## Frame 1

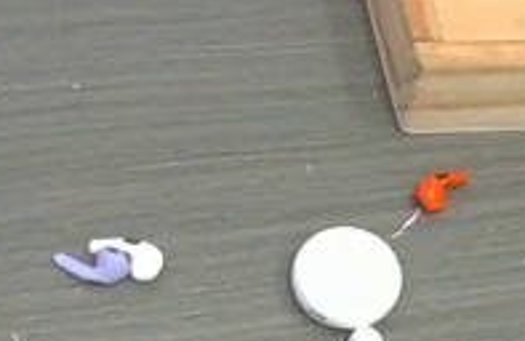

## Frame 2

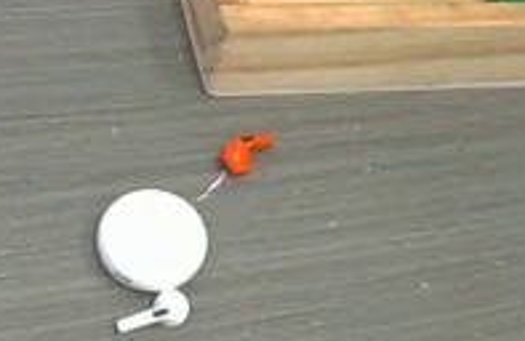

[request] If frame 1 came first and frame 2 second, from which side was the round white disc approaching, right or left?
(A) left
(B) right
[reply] B
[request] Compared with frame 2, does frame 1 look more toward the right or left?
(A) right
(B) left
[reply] B
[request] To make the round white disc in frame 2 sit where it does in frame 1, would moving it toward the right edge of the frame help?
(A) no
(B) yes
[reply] B
